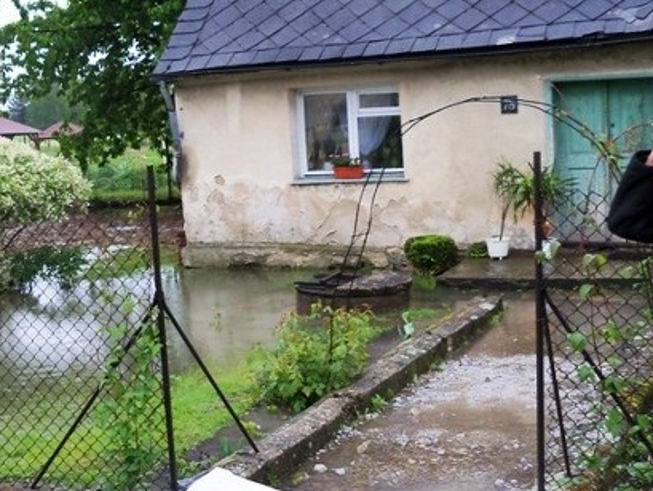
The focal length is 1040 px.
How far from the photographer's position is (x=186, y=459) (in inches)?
241

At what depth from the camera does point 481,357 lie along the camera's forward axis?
8702mm

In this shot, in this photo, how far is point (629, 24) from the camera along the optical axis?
1209 cm

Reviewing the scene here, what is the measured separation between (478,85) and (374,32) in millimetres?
1524

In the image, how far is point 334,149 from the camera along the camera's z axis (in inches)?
573

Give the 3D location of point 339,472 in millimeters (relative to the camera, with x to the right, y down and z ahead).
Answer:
(74, 1310, 5991)

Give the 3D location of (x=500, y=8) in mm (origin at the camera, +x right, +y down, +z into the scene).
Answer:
(2156, -2926, 13075)

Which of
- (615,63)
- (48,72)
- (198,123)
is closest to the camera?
(615,63)

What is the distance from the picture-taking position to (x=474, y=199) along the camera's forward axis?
13531mm

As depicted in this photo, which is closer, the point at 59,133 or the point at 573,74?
the point at 573,74

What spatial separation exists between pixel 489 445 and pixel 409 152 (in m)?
7.84

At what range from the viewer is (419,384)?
25.9 feet

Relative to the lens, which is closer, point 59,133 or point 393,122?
point 393,122

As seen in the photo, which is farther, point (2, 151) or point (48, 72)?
point (48, 72)

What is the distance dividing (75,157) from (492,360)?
1410 centimetres

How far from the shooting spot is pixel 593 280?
17.6 feet

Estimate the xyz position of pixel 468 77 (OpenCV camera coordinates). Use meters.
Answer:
(1.79, -2.11, 13.27)

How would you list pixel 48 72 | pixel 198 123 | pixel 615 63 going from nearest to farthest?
1. pixel 615 63
2. pixel 198 123
3. pixel 48 72

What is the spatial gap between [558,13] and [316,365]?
698 cm

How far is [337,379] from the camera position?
7.44 metres

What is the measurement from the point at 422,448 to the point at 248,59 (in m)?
8.67

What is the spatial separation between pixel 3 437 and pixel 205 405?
1.38 meters

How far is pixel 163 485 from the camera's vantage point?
219 inches
